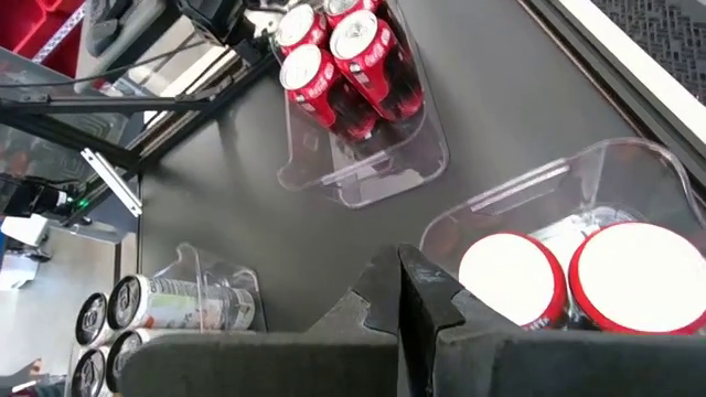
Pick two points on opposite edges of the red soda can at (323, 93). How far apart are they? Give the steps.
Physical span: about 14.0 cm
Edges: (291, 53), (362, 143)
Apparent span = sqrt((362 - 291)^2 + (143 - 53)^2) = 115 px
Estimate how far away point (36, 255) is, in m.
2.887
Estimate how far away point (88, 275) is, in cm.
247.4
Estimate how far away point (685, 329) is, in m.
0.172
